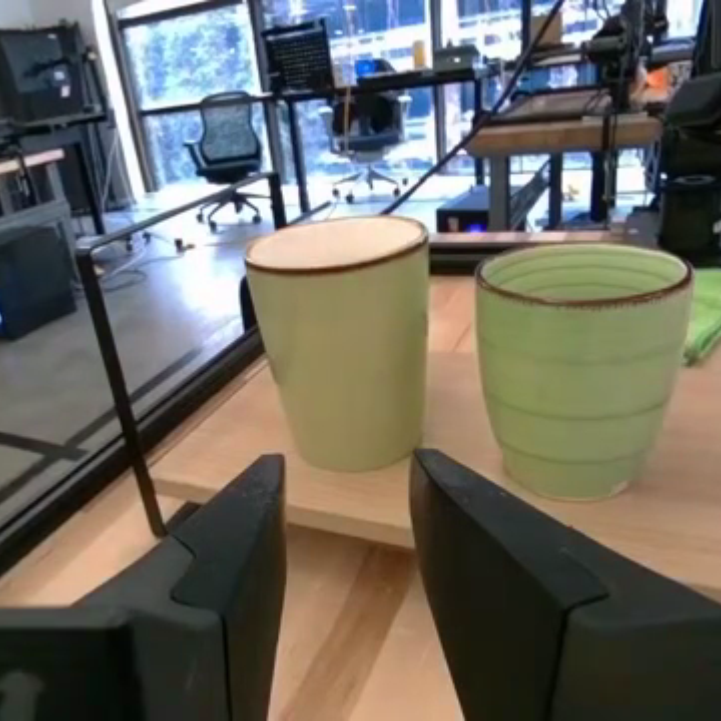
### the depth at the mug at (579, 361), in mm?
261

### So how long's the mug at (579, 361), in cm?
12.0

